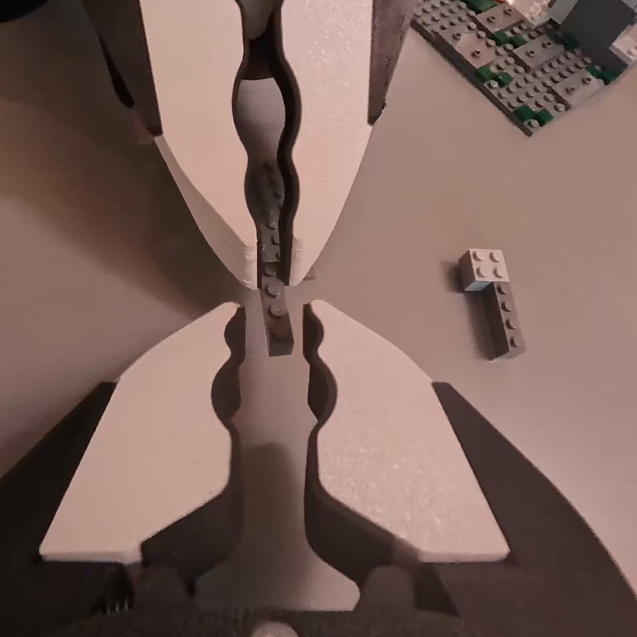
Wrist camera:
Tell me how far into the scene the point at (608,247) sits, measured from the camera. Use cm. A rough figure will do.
Approx. 24cm

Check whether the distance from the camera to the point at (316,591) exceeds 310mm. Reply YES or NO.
NO

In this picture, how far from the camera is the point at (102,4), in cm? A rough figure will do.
Approx. 11cm

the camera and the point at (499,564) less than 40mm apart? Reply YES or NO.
NO

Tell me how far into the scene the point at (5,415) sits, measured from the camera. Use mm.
Approx. 145mm

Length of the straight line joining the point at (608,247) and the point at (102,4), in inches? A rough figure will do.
Approx. 10in

